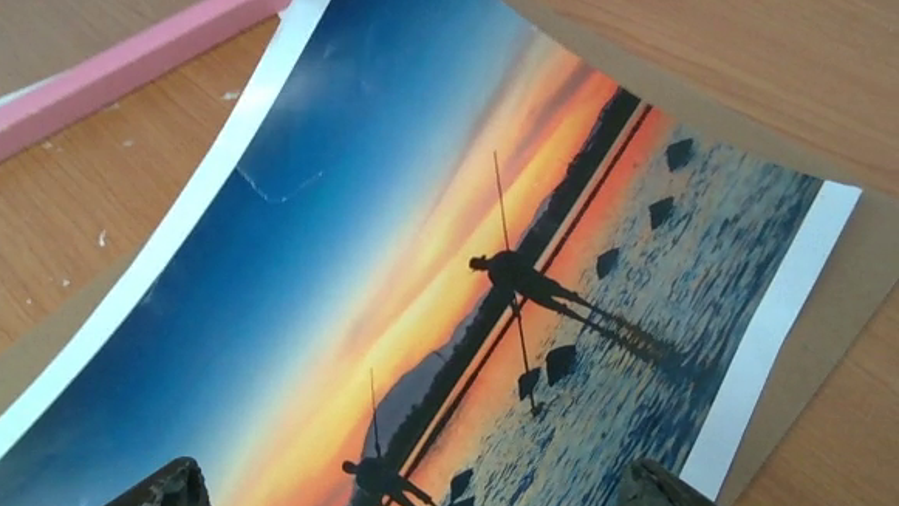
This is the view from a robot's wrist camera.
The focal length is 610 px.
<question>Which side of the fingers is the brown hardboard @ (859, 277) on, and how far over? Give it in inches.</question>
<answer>8.7 inches right</answer>
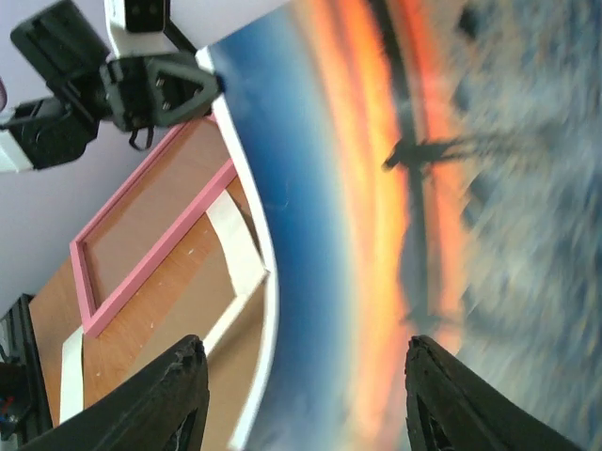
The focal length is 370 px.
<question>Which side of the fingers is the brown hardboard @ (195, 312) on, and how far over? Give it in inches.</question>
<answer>5.8 inches left</answer>
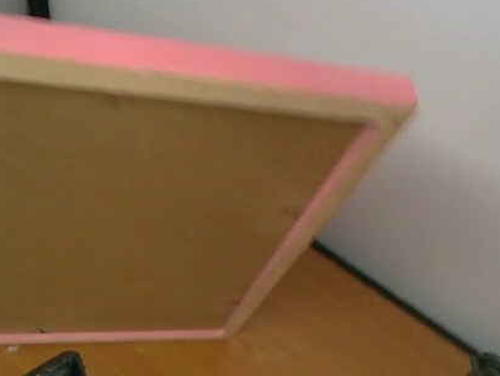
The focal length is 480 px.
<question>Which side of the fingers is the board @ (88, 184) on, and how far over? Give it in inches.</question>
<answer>4.4 inches left</answer>
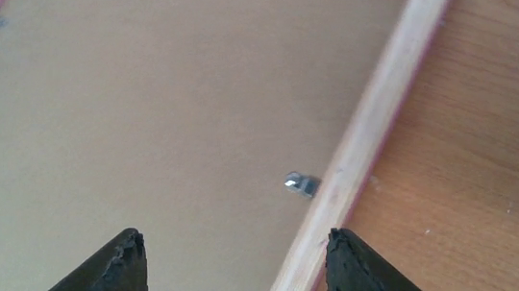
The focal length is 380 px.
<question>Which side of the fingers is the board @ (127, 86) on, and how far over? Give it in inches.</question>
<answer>2.9 inches left</answer>
